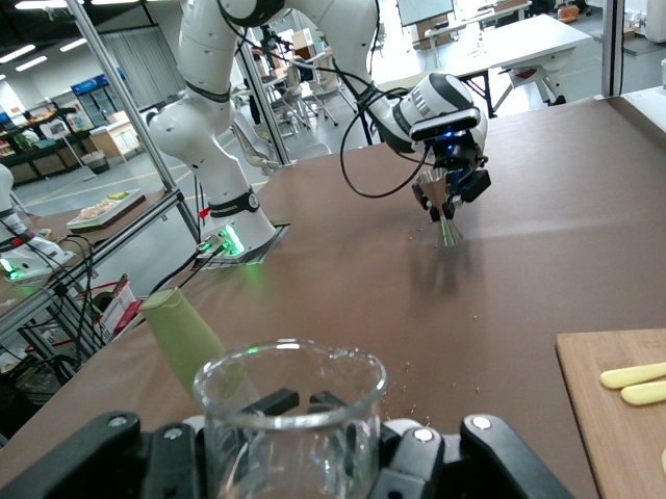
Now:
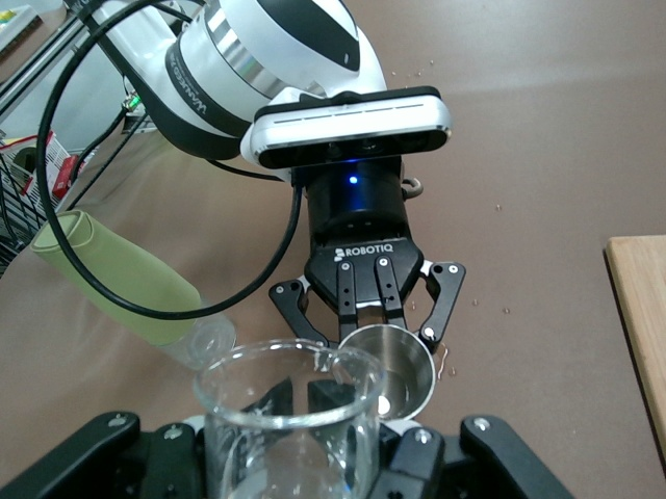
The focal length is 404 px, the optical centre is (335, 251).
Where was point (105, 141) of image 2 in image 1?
[176, 275]
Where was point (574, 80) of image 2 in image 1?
[535, 231]
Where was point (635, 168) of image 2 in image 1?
[579, 289]
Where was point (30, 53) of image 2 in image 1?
[132, 219]
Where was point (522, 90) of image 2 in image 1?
[496, 238]
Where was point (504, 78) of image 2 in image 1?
[483, 231]
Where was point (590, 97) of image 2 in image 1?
[546, 242]
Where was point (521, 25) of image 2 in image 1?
[497, 197]
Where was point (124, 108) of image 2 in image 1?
[197, 251]
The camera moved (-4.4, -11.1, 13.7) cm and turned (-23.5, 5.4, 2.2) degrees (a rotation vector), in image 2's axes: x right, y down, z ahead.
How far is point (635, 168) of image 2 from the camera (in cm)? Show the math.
Match in image 1: (579, 289)
Lens distortion: small
With the camera's turn undone = (579, 289) rotated by (23.5, -5.4, -2.2) degrees = (538, 112)
Parallax in x = 538 − 635 = -97 px
Pixels from centre = 538 − 335 = 203 px
Depth = (focal length × move right − pixels from centre × move ahead) / parallax = (404 × (-4.4) − 203 × 13.7) / (-97) = (-1777.6 − 2781.1) / (-97) = -4558.7 / (-97) = 47.0 cm
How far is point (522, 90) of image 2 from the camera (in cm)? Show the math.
Match in image 1: (496, 238)
Lens distortion: small
With the camera's turn undone = (496, 238) rotated by (23.5, -5.4, -2.2) degrees = (463, 57)
Parallax in x = 463 − 522 = -59 px
Pixels from centre = 463 − 335 = 128 px
Depth = (focal length × move right − pixels from centre × move ahead) / parallax = (404 × (-4.4) − 128 × 13.7) / (-59) = (-1777.6 − 1753.6) / (-59) = -3531.2 / (-59) = 59.9 cm
